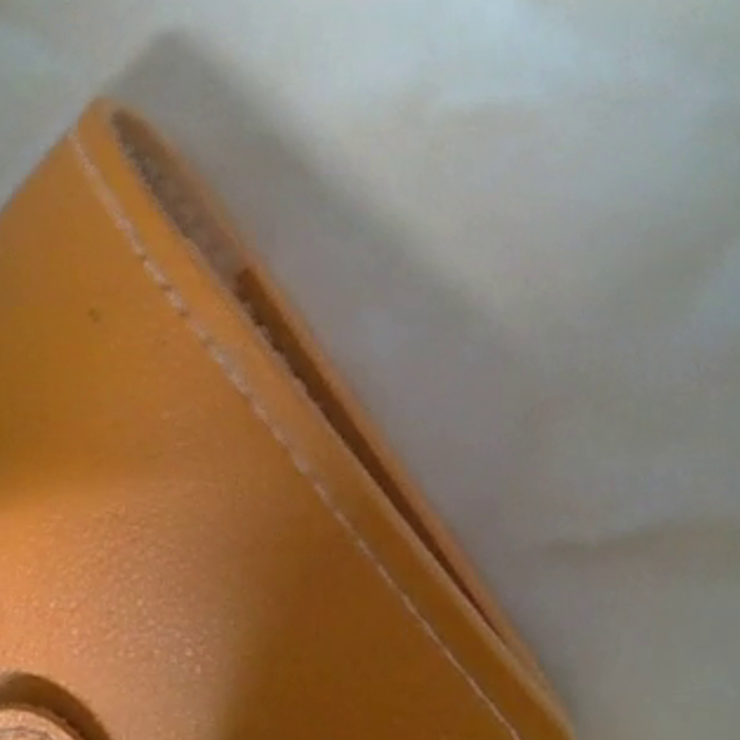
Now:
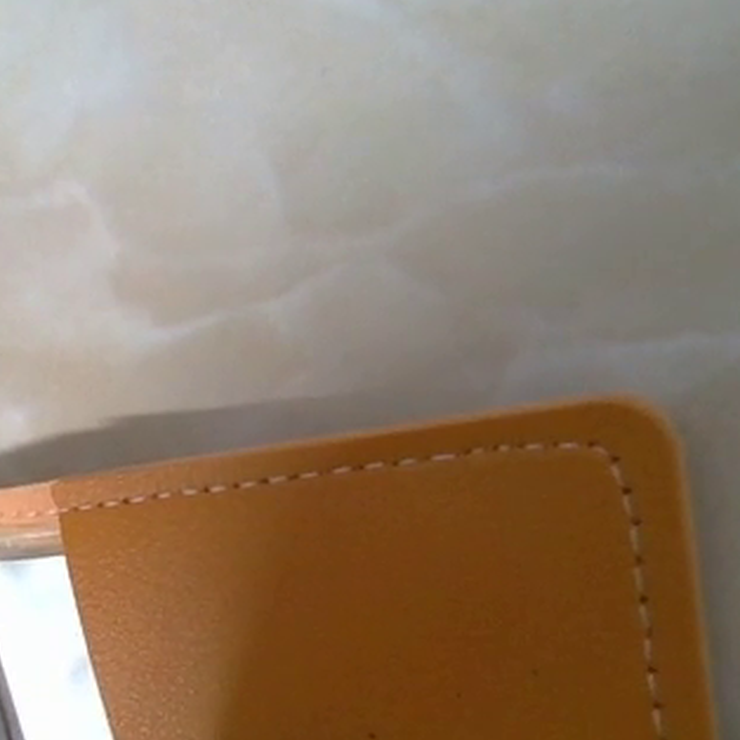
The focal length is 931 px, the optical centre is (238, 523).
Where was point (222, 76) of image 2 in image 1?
out of view
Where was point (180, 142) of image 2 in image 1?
out of view
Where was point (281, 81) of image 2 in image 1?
out of view
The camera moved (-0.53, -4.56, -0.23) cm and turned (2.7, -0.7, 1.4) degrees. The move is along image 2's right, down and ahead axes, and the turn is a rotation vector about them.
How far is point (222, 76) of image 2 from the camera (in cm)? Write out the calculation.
In image 1: out of view, so can't triangulate
Depth ≈ 8.3 cm
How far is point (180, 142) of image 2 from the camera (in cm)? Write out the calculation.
In image 1: out of view, so can't triangulate
Depth ≈ 8.7 cm
